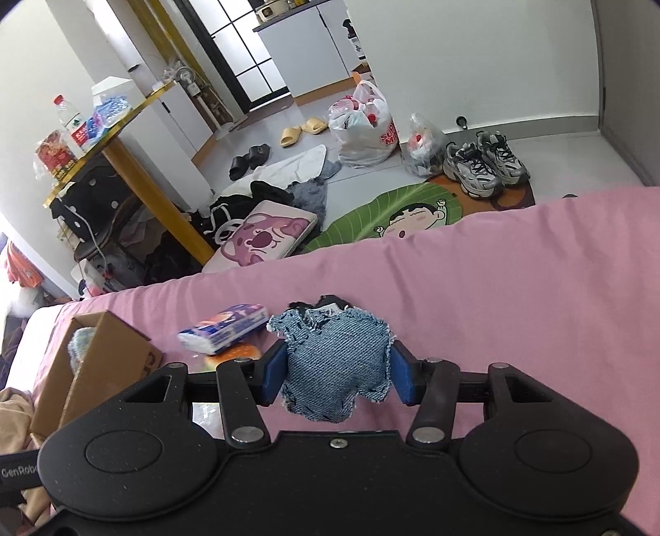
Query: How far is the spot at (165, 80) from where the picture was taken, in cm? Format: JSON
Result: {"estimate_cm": 204.1}
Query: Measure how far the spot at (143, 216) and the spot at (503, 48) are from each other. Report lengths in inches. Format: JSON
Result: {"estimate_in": 70.8}
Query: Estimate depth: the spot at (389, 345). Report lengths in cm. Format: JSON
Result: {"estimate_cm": 12.7}
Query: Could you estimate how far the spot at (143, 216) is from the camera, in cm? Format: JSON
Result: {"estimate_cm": 137.8}
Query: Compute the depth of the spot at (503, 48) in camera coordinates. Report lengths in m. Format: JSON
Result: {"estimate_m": 0.745}
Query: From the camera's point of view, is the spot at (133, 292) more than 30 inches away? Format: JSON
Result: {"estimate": false}
